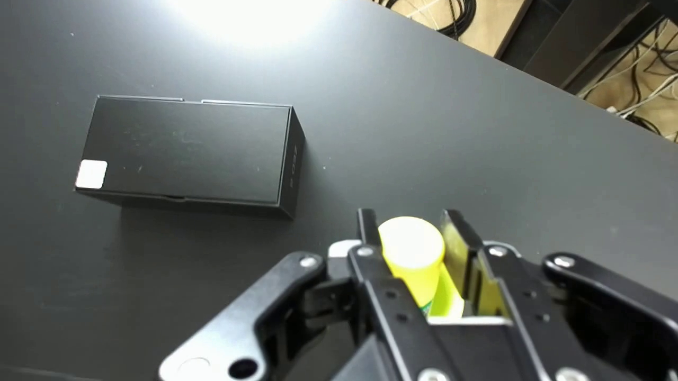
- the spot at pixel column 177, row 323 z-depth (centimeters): 41
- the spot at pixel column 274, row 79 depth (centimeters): 47
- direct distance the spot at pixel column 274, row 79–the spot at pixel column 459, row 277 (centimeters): 38
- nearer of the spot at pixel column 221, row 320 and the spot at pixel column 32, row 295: spot at pixel column 221, row 320
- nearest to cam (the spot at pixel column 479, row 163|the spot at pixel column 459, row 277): spot at pixel column 459, row 277
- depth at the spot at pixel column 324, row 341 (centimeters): 40
